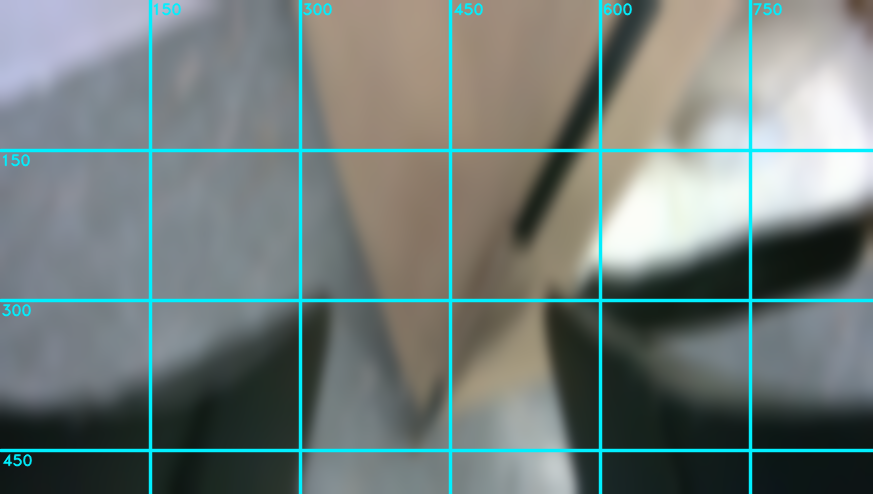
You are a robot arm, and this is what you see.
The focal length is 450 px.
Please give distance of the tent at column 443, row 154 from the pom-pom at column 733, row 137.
About 155 millimetres
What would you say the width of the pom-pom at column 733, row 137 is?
About 48 millimetres
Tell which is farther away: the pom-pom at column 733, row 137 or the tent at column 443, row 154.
The pom-pom
